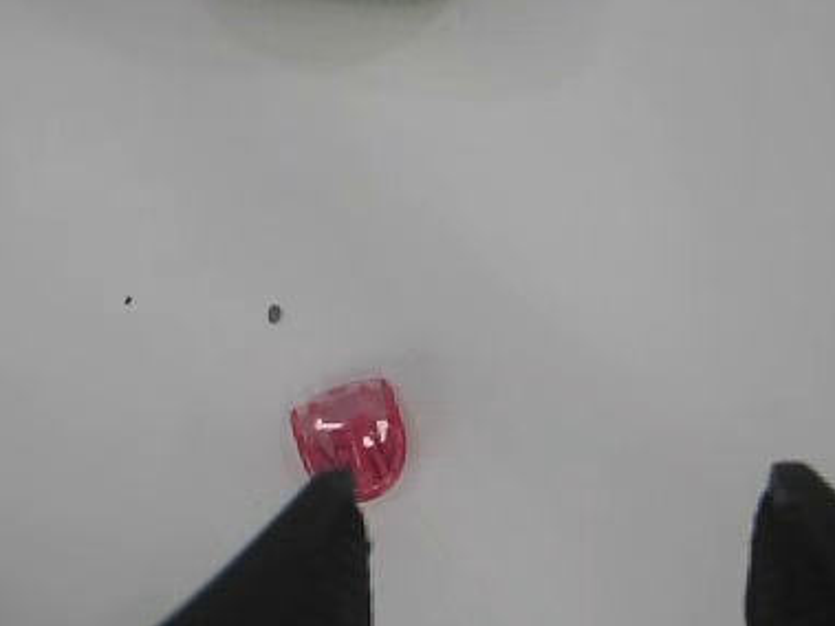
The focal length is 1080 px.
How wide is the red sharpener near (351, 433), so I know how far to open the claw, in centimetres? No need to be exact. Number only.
4

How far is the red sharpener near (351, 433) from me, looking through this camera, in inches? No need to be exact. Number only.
15

